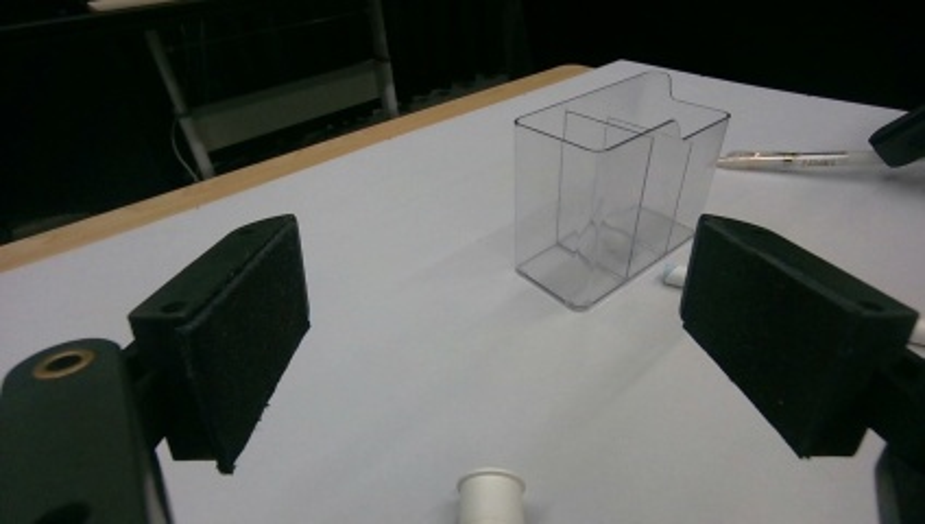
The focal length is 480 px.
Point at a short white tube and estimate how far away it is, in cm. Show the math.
Location: (491, 494)
Edge pixels: (459, 495), (522, 495)
Size in pixels = 522 - 459 = 63 px
Actual size ≈ 2.4 cm
Depth = focal length * actual size / size in pixels = 480 * 2.4 / 63 = 18.3 cm
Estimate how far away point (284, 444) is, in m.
0.224
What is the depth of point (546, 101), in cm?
58.3
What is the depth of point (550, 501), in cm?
19.5
